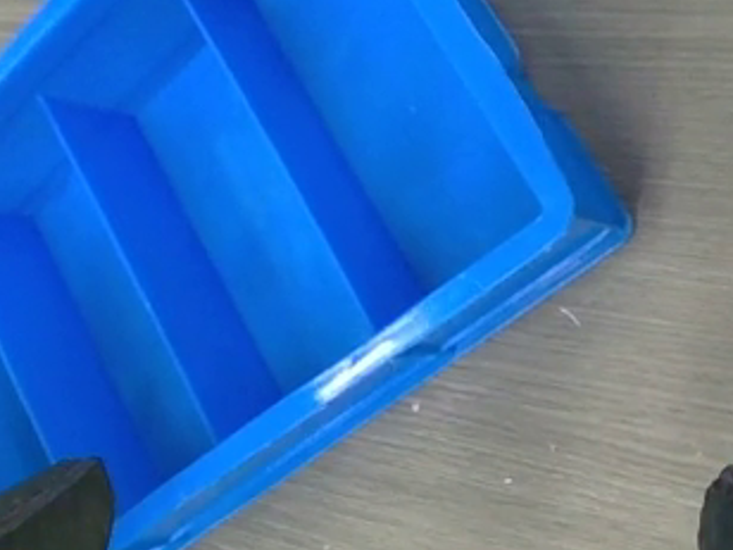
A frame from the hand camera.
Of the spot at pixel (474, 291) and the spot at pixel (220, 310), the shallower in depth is the spot at pixel (474, 291).
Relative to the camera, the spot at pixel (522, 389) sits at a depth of 404 mm.
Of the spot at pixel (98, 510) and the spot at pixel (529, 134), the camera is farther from the spot at pixel (529, 134).
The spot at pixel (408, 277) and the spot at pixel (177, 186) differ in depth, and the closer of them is the spot at pixel (408, 277).
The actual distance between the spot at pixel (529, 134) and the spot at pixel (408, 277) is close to 119 mm.
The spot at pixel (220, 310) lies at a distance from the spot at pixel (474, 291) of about 169 mm.
